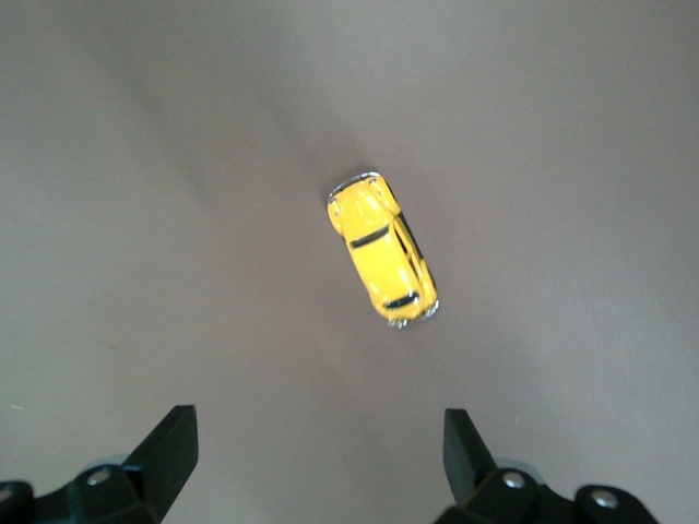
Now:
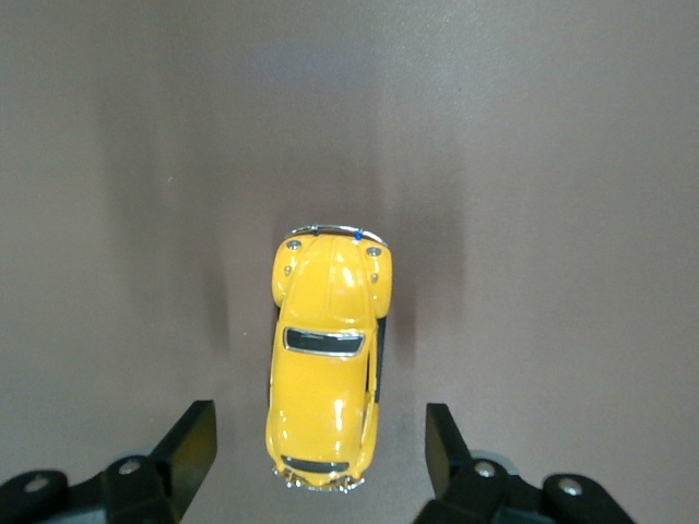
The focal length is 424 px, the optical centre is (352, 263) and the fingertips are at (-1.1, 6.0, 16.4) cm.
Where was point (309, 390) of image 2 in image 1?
[376, 263]
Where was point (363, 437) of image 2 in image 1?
[420, 276]
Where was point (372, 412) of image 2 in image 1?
[418, 262]
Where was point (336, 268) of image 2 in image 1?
[358, 200]
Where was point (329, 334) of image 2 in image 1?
[371, 233]
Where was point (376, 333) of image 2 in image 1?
[396, 221]
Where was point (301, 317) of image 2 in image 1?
[354, 232]
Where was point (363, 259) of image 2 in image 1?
[369, 188]
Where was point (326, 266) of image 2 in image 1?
[353, 203]
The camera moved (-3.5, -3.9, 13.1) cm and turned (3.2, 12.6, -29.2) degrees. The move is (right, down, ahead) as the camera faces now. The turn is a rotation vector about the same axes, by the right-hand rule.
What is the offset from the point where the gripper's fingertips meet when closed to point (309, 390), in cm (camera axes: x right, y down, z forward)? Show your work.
Match in image 1: (376, 263)
Lens distortion: small
Without the rotation = (376, 263) rotated by (-3.2, -12.6, 29.2) degrees = (277, 274)
Disparity in y = 274 - 390 = -116 px
Pixels from centre = 274 - 263 = 11 px
Depth = (focal length · move down - pixels from centre · move ahead) / disparity = (424 · (-3.9) - 11 · 13.1) / (-116) = (-1653.6 - 144.1) / (-116) = -1797.7 / (-116) = 15.5 cm
Right of the camera = (x - centre x) · depth / focal length = (309 - 352) · 15.5 / 424 = -1.6 cm
Down from the camera = (y - centre y) · depth / focal length = (390 - 263) · 15.5 / 424 = 4.6 cm
Offset = (right, down, depth) - fingertips = (-1.6, 4.6, 15.5) - (-1.1, 6.0, 16.4) = (-0.5, -1.4, -0.9) cm
Would the fingertips close on that exact spot? maybe
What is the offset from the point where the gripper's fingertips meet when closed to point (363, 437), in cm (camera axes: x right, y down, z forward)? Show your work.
Match in image 1: (420, 276)
Lens distortion: small
Without the rotation = (420, 276) rotated by (-3.2, -12.6, 29.2) degrees = (309, 307)
Disparity in y = 307 - 437 = -130 px
Pixels from centre = 307 - 263 = 44 px
Depth = (focal length · move down - pixels from centre · move ahead) / disparity = (424 · (-3.9) - 44 · 13.1) / (-130) = (-1653.6 - 576.4) / (-130) = -2230 / (-130) = 17.2 cm
Right of the camera = (x - centre x) · depth / focal length = (363 - 352) · 17.2 / 424 = 0.4 cm
Down from the camera = (y - centre y) · depth / focal length = (437 - 263) · 17.2 / 424 = 7.1 cm
Offset = (right, down, depth) - fingertips = (0.4, 7.1, 17.2) - (-1.1, 6.0, 16.4) = (1.5, 1.1, 0.8) cm
Would the fingertips close on that exact spot? maybe
